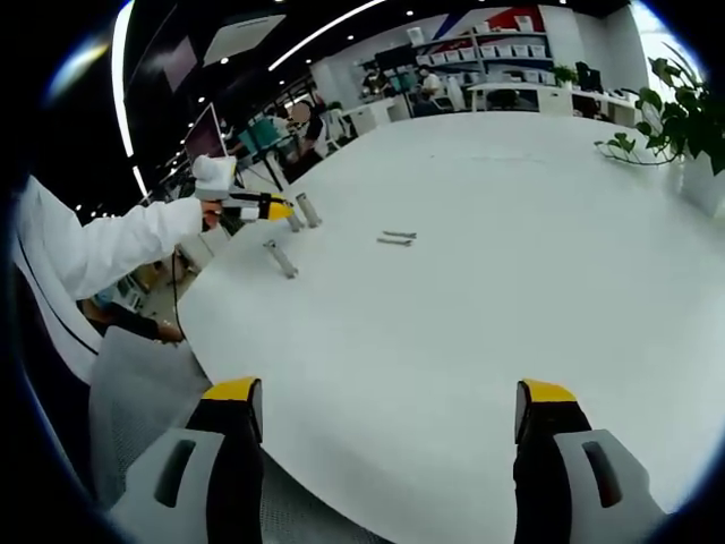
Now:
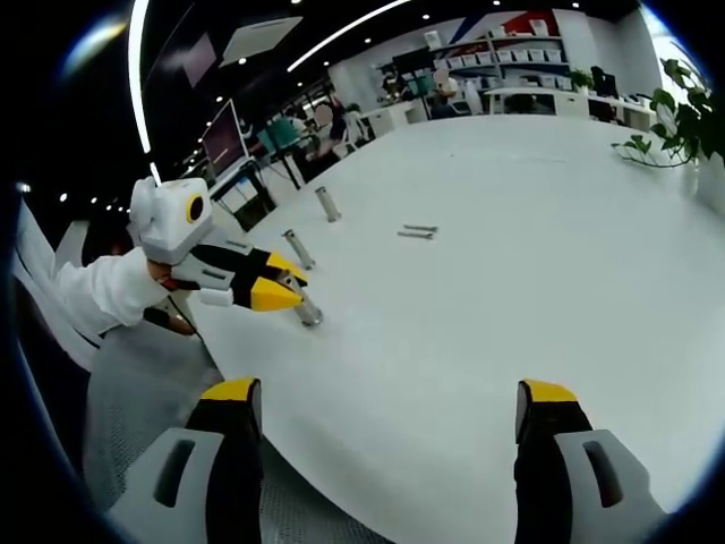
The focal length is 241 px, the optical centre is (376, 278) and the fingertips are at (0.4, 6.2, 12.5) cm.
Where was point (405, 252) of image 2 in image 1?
[386, 258]
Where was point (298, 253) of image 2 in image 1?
[280, 262]
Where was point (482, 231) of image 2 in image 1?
[462, 236]
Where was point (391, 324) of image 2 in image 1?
[374, 332]
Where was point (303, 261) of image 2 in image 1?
[285, 270]
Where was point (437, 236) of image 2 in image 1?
[416, 243]
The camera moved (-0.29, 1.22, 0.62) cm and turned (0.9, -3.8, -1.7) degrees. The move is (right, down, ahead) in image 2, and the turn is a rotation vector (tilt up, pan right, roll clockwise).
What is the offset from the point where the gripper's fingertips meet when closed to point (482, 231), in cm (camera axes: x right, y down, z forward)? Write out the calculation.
In image 1: (462, 236)
Lens distortion: too large to triangulate
Estimated depth ~ 26.0 cm
Right of the camera ~ 12.4 cm
Down from the camera ~ -5.4 cm
Offset = (right, down, depth) - fingertips = (12.4, -5.4, 26.0) - (0.4, 6.2, 12.5) = (12.0, -11.6, 13.5) cm
Would the fingertips close on that exact spot? no
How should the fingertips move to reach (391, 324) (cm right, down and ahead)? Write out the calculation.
In image 1: (374, 332)
Lens distortion: small
Without the rotation = (374, 332) rotated by (-0.9, 3.8, 1.7) degrees = (388, 336)
Shift in y = 336 - 324 = 12 px
Pixels from centre = 336 - 278 = 58 px
Depth = (focal length * move down - pixels from centre * move ahead) / shift = (241 * 1.22 - 58 * 0.62) / 12 = (294.02 - 35.96) / 12 = 258.06 / 12 = 21.5 cm
Right of the camera = (x - centre x) * depth / focal length = (391 - 376) * 21.5 / 241 = 1.3 cm
Down from the camera = (y - centre y) * depth / focal length = (324 - 278) * 21.5 / 241 = 4.1 cm
Offset = (right, down, depth) - fingertips = (1.3, 4.1, 21.5) - (0.4, 6.2, 12.5) = (0.9, -2.1, 9.0) cm
Would the fingertips close on that exact spot? no
